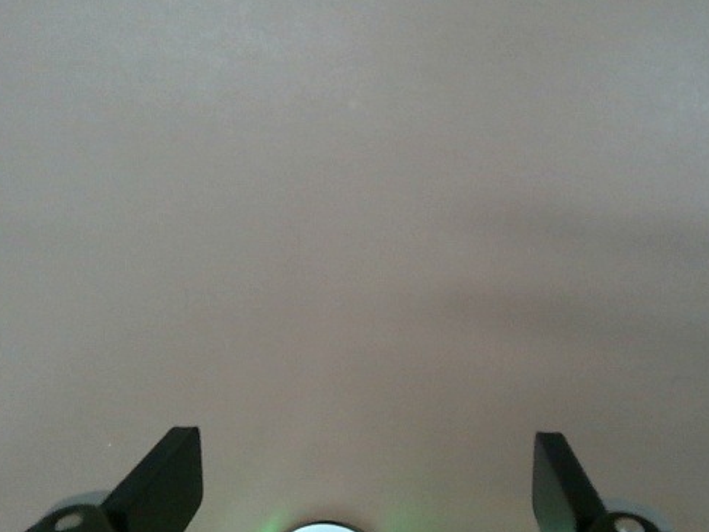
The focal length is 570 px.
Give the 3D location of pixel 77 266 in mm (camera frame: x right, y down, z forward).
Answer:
(-307, 0, 654)

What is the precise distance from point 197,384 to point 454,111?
425 millimetres

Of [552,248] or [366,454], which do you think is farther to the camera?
[366,454]

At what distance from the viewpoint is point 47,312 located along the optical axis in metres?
0.673

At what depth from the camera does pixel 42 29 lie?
0.590 metres

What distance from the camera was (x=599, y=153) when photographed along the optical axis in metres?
0.562

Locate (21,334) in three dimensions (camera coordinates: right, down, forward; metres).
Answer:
(-0.383, 0.078, 0.684)

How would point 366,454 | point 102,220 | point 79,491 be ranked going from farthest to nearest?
point 79,491
point 366,454
point 102,220

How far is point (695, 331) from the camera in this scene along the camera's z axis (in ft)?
1.968

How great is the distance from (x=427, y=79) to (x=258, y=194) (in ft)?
0.701

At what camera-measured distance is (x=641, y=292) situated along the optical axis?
59.4 cm

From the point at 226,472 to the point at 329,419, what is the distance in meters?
0.149

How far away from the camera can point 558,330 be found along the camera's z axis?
615mm

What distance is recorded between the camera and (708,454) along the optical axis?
2.088ft

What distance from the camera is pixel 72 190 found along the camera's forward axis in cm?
63.2

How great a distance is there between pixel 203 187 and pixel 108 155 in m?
0.105

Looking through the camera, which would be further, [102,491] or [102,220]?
[102,491]

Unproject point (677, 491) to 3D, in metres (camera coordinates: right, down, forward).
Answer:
(0.391, 0.274, 0.653)

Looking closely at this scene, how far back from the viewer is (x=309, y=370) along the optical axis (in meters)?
0.659

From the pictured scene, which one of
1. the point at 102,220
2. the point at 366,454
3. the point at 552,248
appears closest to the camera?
the point at 552,248

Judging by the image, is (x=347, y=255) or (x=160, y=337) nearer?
(x=347, y=255)

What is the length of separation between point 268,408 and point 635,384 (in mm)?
427

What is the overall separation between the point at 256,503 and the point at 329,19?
568 millimetres
